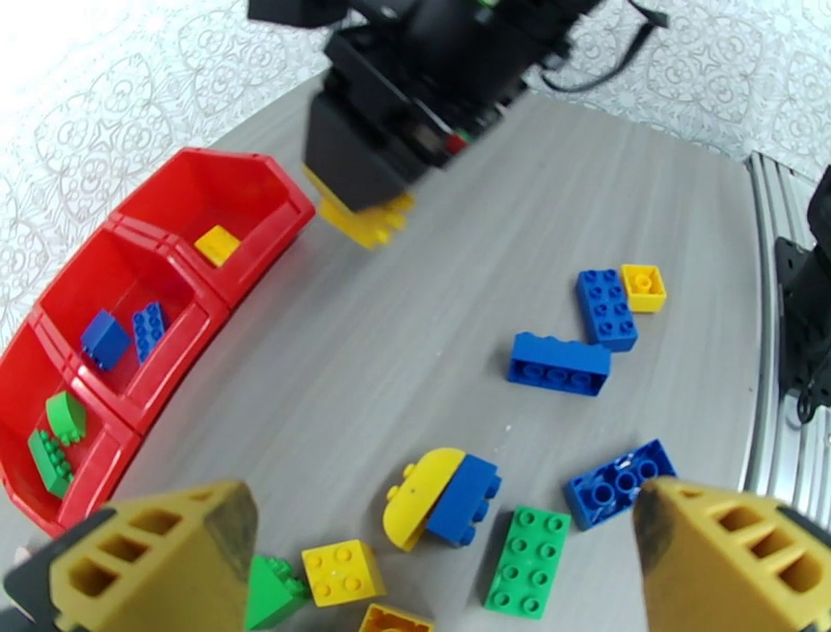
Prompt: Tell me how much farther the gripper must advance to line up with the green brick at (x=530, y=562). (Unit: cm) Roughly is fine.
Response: About 5 cm

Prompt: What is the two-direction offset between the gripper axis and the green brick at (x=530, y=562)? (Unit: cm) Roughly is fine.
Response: Right by 5 cm, down by 13 cm

